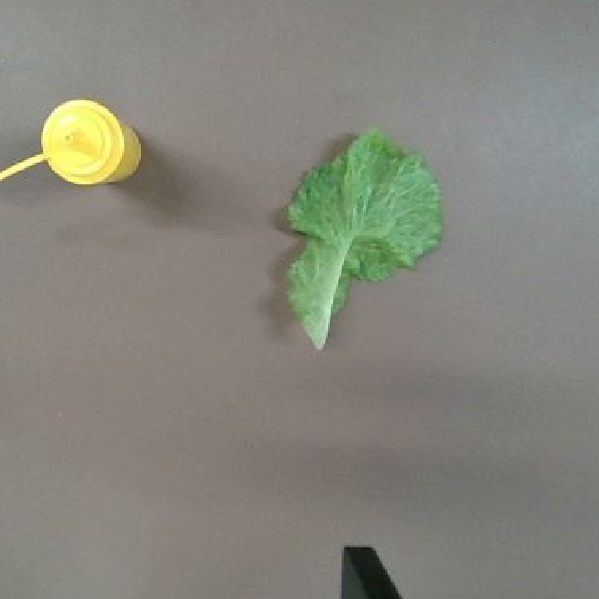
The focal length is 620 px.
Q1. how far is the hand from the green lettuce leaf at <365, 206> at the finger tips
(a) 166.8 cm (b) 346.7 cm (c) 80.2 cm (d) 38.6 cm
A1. d

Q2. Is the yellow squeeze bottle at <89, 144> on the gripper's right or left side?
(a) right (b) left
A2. b

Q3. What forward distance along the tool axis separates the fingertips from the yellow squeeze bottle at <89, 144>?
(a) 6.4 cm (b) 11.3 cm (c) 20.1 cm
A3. c

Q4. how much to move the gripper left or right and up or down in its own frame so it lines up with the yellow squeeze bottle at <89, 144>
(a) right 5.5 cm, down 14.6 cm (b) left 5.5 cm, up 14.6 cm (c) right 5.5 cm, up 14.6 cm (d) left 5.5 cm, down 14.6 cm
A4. b

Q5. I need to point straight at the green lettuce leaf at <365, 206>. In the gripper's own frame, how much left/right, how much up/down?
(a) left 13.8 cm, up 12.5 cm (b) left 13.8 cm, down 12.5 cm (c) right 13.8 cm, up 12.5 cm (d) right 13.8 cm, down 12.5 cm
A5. c

